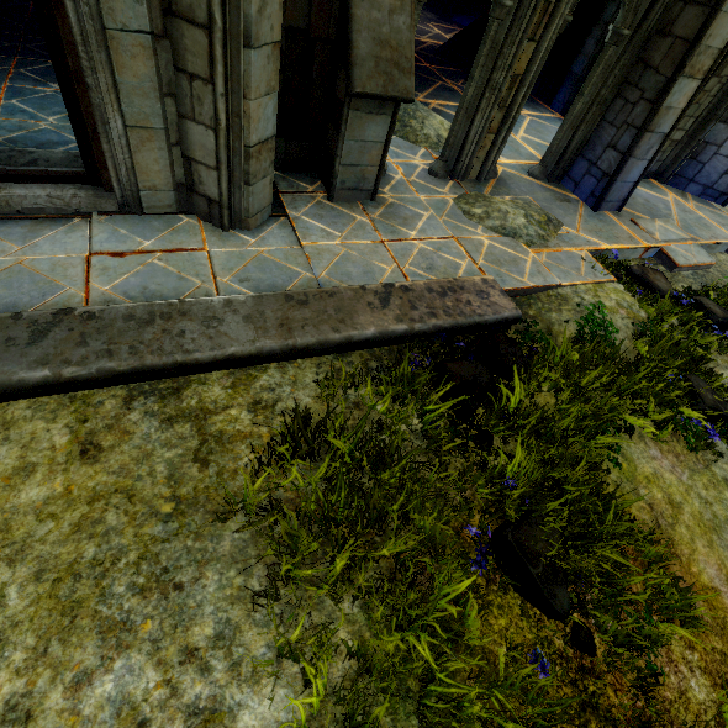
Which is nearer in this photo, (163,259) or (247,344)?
(247,344)

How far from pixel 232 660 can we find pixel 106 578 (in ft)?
2.80

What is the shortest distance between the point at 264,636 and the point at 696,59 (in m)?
8.56

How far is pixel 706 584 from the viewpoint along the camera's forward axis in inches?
137

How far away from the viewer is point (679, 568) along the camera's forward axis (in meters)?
3.47

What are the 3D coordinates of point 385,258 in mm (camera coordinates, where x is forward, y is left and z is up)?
(4828, -254, 1279)

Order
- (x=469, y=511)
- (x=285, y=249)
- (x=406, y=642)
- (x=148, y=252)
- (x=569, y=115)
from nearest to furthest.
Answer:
(x=406, y=642)
(x=469, y=511)
(x=148, y=252)
(x=285, y=249)
(x=569, y=115)

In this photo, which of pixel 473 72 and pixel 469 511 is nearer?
pixel 469 511

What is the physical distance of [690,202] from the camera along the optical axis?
8.58 m

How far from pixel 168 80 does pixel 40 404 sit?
303cm

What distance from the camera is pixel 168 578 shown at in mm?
2218

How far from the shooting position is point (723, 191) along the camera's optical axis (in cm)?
874

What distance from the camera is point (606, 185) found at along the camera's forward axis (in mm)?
6852

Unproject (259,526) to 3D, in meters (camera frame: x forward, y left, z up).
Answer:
(2.56, 0.69, -1.07)

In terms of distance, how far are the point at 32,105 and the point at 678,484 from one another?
9.11 meters

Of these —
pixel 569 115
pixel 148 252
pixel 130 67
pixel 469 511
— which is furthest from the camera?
pixel 569 115

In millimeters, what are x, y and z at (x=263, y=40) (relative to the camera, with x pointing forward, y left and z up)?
(3416, 875, 2796)

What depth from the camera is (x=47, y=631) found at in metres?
1.94

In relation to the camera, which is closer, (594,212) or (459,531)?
(459,531)

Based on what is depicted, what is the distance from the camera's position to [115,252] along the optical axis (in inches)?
153

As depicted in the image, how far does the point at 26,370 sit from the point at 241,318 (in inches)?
62.8

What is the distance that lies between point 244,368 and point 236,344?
299mm

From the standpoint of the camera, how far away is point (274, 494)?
2746 millimetres
